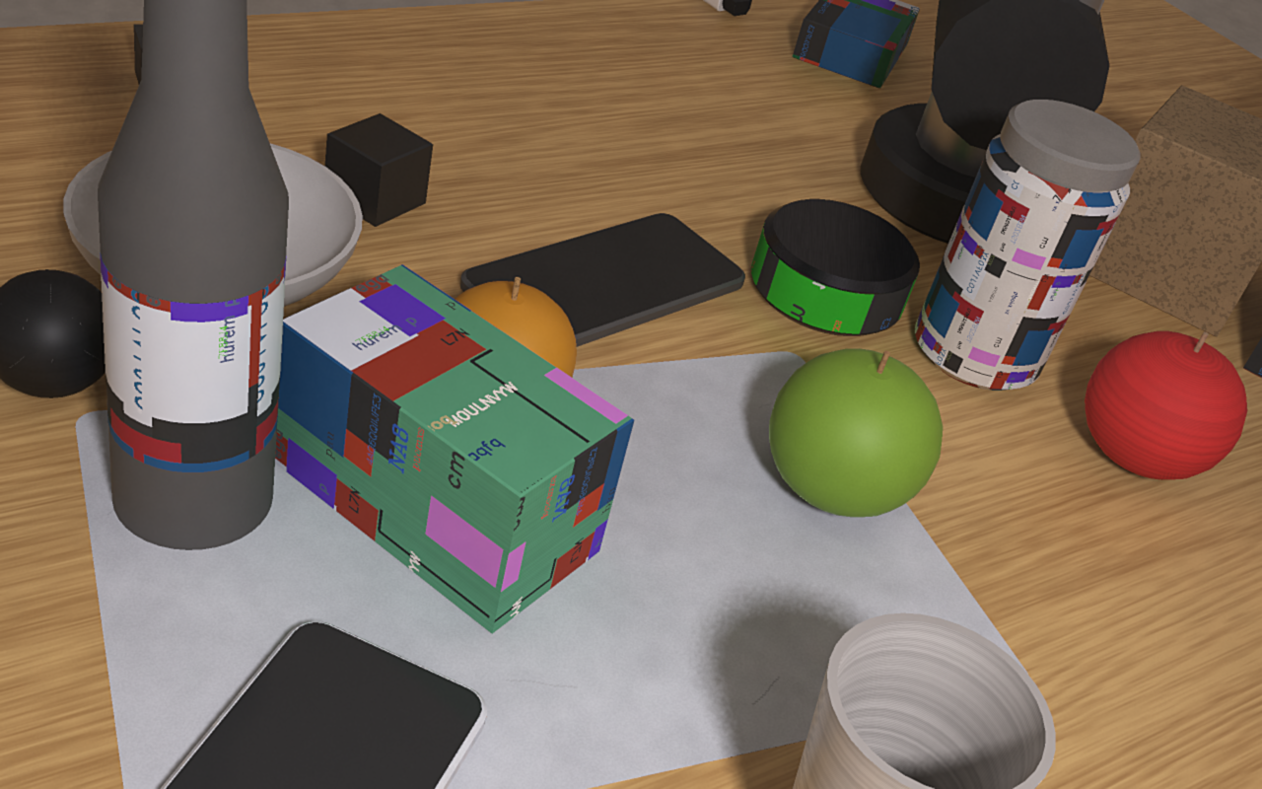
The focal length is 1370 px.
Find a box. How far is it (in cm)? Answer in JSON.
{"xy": [448, 442], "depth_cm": 48.1}
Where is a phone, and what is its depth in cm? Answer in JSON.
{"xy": [619, 274], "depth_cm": 70.0}
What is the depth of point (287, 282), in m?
0.59
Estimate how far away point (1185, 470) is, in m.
0.64
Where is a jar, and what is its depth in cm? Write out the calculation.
Location: (1025, 244)
Opposite edges: (955, 379), (1088, 109)
Apparent size = sqrt((1088 - 955)^2 + (379 - 109)^2) = 301 px
Actual size ≈ 14.5 cm
Distance from the camera = focal length * actual size / apparent size = 1370 * 14.5 / 301 = 66.0 cm
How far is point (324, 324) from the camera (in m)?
0.52
